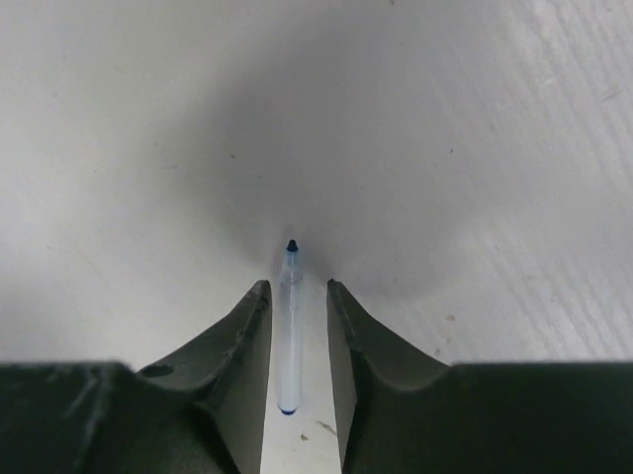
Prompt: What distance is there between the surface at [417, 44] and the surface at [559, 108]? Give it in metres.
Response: 0.040

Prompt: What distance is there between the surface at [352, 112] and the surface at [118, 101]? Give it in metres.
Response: 0.080

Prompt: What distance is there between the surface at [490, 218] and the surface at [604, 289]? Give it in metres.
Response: 0.042

